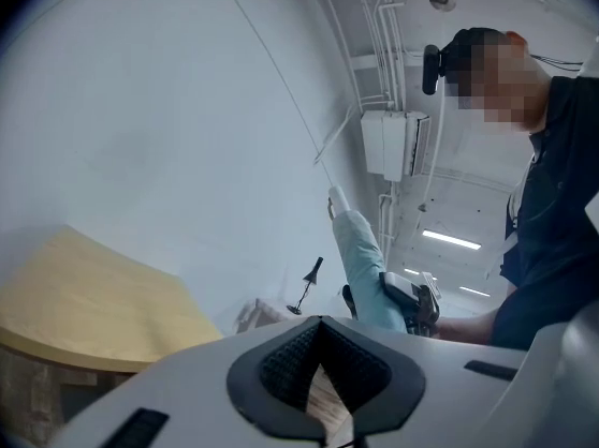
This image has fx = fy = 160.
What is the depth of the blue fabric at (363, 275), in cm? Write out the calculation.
Actual size: about 5.6 cm
Edges: (348, 281), (384, 269)
Apparent size = sqrt((384 - 348)^2 + (281 - 269)^2) = 38 px
Distance = focal length * actual size / apparent size = 160 * 5.6 / 38 = 23.6 cm
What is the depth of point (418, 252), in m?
5.626
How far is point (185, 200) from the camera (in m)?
0.639
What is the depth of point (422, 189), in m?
3.072
